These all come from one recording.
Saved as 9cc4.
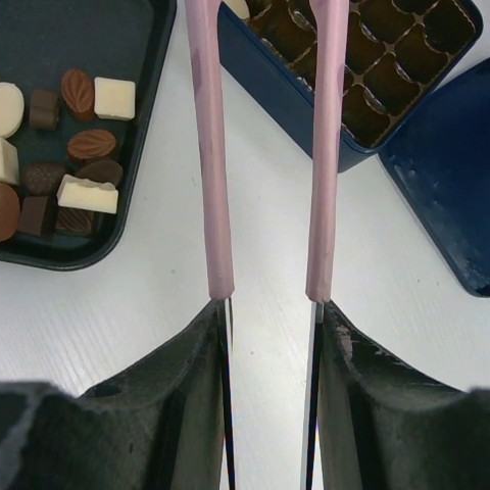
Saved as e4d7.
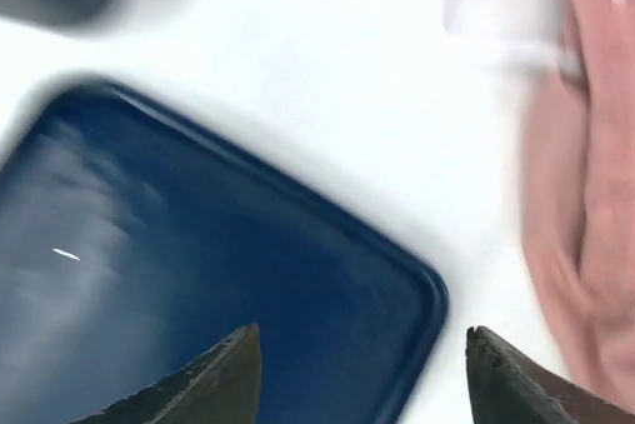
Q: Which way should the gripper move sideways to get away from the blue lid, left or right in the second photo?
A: right
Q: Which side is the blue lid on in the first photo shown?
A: right
